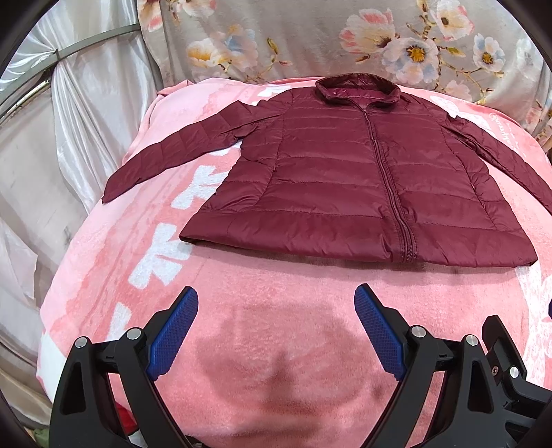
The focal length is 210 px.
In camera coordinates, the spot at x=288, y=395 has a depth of 15 centimetres.
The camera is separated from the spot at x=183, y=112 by 51 centimetres.
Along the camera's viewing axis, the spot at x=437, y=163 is 27 centimetres out.
